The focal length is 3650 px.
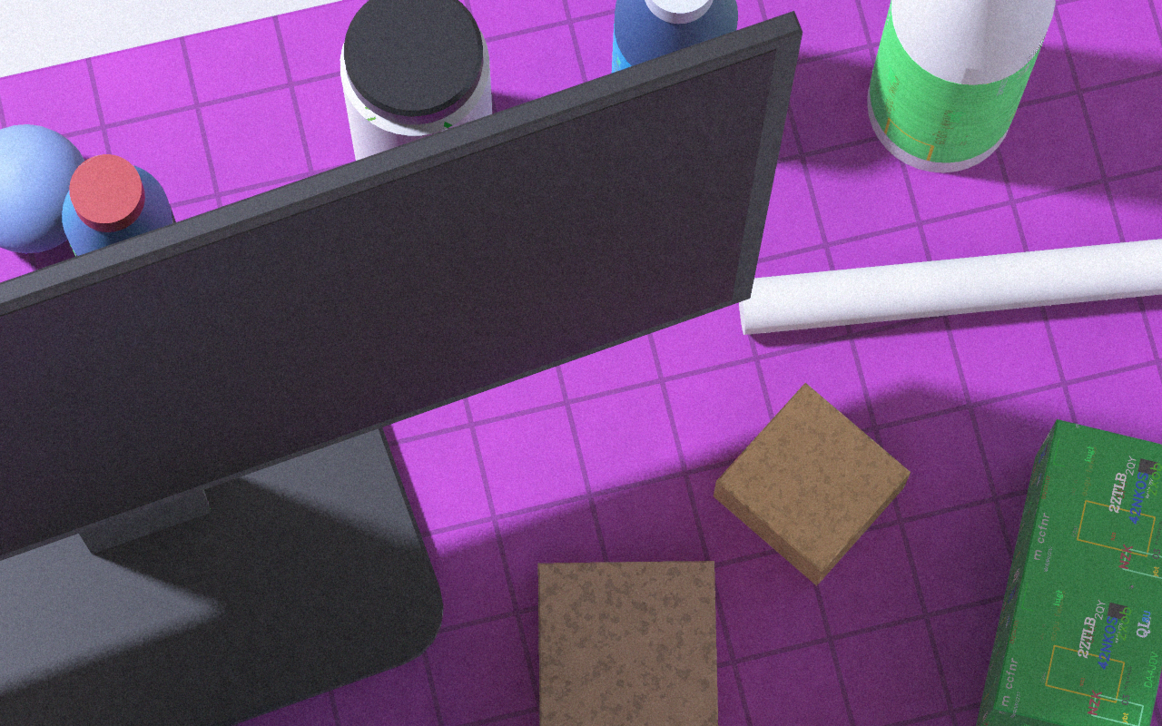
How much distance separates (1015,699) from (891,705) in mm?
86

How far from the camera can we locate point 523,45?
5.427 feet

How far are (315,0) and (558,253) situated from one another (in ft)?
3.941

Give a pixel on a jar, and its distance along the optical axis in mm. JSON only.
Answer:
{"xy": [412, 72], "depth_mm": 1509}

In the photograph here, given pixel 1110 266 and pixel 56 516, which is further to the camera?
pixel 1110 266

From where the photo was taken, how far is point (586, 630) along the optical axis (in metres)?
1.565

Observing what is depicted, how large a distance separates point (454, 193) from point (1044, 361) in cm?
46.0

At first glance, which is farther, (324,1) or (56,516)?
(324,1)

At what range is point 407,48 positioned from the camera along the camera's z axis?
4.959 feet

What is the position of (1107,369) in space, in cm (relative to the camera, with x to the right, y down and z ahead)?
(23.4, 0.3, 161.9)

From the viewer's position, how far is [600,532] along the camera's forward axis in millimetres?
1599

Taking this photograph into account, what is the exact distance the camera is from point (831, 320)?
1.604 metres

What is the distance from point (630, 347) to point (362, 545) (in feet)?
0.490

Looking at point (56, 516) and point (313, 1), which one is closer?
point (56, 516)

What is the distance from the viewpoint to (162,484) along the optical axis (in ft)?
4.824

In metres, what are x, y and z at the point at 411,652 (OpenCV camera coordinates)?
(-0.073, 0.125, 1.575)

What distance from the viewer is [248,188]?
64.44 inches

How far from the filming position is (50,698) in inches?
61.77
